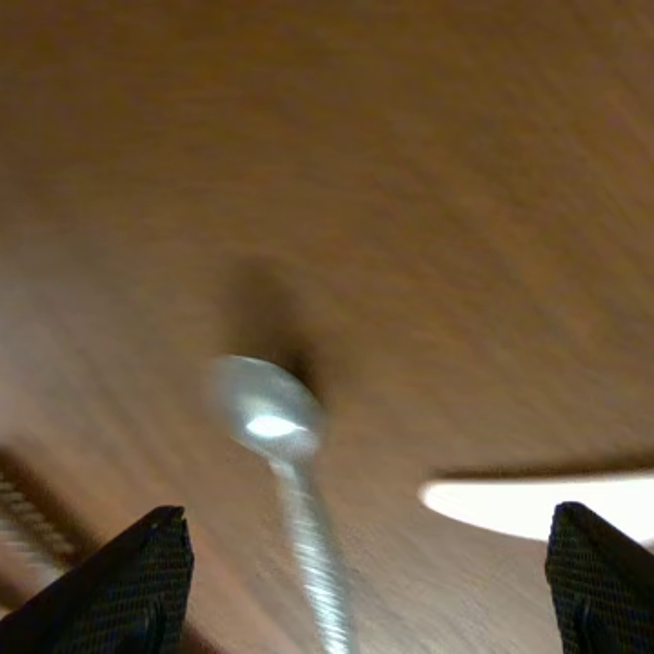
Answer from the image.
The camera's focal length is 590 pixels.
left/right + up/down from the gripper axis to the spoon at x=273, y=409 Left 0.031 m, then down 0.030 m.
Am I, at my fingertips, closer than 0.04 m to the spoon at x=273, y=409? No.
